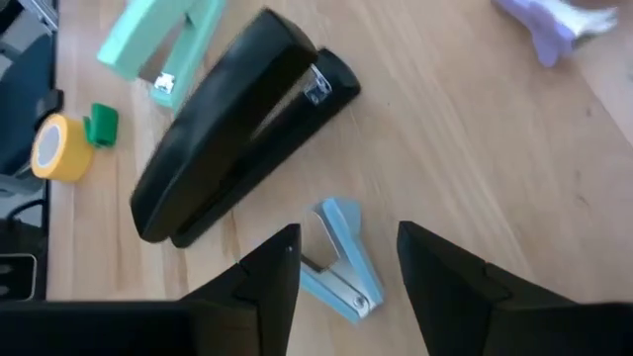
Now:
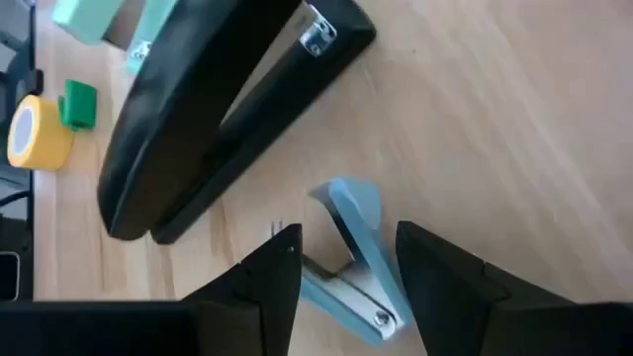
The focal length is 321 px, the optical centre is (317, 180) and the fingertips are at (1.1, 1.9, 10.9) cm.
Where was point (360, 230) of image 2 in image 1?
[345, 236]
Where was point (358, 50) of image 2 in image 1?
[347, 101]
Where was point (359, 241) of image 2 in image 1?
[344, 244]
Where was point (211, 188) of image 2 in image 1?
[225, 202]
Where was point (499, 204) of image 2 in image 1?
[445, 220]
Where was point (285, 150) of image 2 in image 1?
[286, 174]
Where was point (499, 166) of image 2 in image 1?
[445, 193]
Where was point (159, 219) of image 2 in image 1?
[181, 226]
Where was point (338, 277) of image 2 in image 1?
[328, 270]
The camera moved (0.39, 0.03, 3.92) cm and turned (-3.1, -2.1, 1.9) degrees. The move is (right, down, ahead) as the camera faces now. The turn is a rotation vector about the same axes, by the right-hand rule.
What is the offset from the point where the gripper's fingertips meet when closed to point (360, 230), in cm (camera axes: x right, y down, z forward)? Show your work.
Same point in image 1: (345, 236)
Lens distortion: small
Corrected for the turn = (345, 236) rotated by (3.1, 2.1, -1.9) degrees = (358, 217)
Shift in y = 217 - 230 = -13 px
Pixels from centre = 217 - 180 = 37 px
Depth = (focal length * move down - pixels from centre * move ahead) / shift = (321 * 0.03 - 37 * 3.92) / (-13) = (9.63 - 145.04) / (-13) = -135.41 / (-13) = 10.4 cm
Right of the camera = (x - centre x) * depth / focal length = (360 - 317) * 10.4 / 321 = 1.4 cm
Down from the camera = (y - centre y) * depth / focal length = (230 - 180) * 10.4 / 321 = 1.6 cm
From the fingertips = (right, down, depth) - fingertips = (1.4, 1.6, 10.4) - (1.1, 1.9, 10.9) = (0.3, -0.3, -0.5) cm
Between the fingers? yes
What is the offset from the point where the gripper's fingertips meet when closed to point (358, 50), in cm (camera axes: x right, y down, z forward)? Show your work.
Same point in image 1: (347, 101)
Lens distortion: small
Corrected for the turn = (347, 101) rotated by (3.1, 2.1, -1.9) degrees = (356, 81)
Shift in y = 81 - 50 = 31 px
Pixels from centre = 81 - 180 = -99 px
Depth = (focal length * move down - pixels from centre * move ahead) / shift = (321 * 0.03 - (-99) * 3.92) / 31 = (9.63 - (-388.08)) / 31 = 397.71 / 31 = 12.8 cm
Right of the camera = (x - centre x) * depth / focal length = (358 - 317) * 12.8 / 321 = 1.6 cm
Down from the camera = (y - centre y) * depth / focal length = (50 - 180) * 12.8 / 321 = -5.2 cm
From the fingertips = (right, down, depth) - fingertips = (1.6, -5.2, 12.8) - (1.1, 1.9, 10.9) = (0.5, -7.1, 1.9) cm
Between the fingers? no
